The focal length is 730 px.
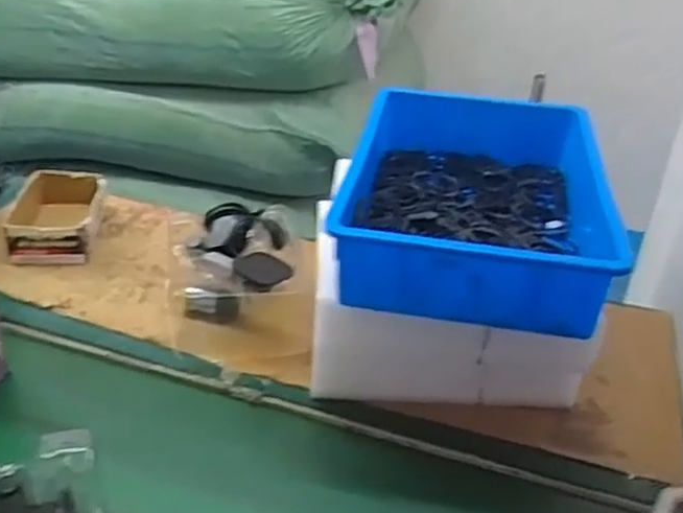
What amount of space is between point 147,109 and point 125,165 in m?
0.177

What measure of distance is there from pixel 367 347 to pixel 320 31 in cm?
104.6

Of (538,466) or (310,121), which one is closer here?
(538,466)

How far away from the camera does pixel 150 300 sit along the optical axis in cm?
92.3

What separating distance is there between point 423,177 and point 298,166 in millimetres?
903

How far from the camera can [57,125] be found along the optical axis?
2.015 metres

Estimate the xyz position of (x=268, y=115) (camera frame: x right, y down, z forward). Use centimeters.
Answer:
(-18.0, -34.9, 181.0)

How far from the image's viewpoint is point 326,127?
175.1 centimetres

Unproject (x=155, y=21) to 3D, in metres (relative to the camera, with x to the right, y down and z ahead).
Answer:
(-0.423, -0.533, 1.661)

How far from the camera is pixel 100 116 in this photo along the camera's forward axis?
1.983m

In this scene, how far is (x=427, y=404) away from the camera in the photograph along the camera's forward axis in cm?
79.4

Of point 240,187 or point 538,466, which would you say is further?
point 240,187

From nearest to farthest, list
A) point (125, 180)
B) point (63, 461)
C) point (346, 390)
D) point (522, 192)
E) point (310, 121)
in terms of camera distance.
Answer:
point (63, 461) < point (346, 390) < point (522, 192) < point (310, 121) < point (125, 180)

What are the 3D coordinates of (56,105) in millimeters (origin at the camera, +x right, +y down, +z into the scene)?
(-778, -414, 1997)

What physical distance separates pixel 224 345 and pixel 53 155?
4.669 feet

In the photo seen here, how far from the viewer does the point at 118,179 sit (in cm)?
201.1

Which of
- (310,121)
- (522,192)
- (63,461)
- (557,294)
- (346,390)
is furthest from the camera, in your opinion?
(310,121)

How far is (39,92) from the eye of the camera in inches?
78.56

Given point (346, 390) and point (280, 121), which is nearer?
point (346, 390)

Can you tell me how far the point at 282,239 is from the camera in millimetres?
890

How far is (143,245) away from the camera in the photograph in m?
1.033

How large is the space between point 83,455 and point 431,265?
1.121ft

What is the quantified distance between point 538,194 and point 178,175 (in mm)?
1250
